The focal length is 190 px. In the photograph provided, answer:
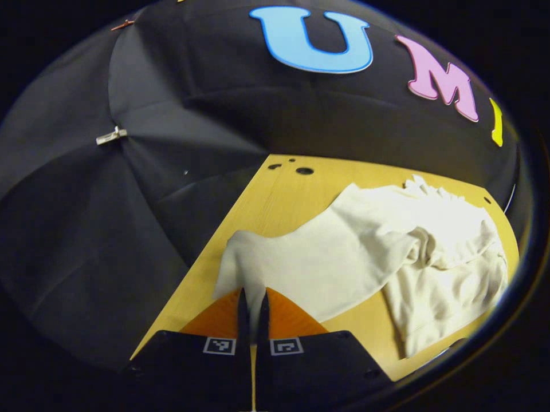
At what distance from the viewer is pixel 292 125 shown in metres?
0.522

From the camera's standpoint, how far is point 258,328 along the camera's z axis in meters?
0.080

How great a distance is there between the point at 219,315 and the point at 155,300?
23.00 inches

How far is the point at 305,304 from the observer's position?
18.9 centimetres

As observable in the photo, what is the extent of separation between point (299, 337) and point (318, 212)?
0.315m

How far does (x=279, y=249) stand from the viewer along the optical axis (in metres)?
0.269

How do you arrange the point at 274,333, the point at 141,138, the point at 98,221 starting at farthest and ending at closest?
the point at 141,138 → the point at 98,221 → the point at 274,333

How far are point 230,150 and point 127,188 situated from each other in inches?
14.17

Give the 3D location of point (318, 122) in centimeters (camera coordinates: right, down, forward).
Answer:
(13.9, -28.6, 49.6)

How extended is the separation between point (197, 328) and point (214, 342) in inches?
0.79

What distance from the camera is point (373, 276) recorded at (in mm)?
219

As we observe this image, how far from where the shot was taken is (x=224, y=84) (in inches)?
16.20

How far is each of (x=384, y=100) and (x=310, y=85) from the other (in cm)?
22.0

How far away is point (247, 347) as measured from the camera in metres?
0.061

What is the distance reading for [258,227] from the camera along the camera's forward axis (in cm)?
33.5

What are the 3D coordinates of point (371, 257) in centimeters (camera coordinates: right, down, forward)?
(15.3, 8.8, 24.8)

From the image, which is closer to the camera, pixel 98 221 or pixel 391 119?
pixel 98 221

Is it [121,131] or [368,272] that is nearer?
[368,272]

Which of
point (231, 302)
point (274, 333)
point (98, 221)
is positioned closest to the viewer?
point (274, 333)

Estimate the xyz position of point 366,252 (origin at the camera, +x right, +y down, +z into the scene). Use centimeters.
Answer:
(14.8, 8.3, 26.0)

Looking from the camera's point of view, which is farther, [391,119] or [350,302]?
[391,119]

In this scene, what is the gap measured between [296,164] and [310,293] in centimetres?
45.8

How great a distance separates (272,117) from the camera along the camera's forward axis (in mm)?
507
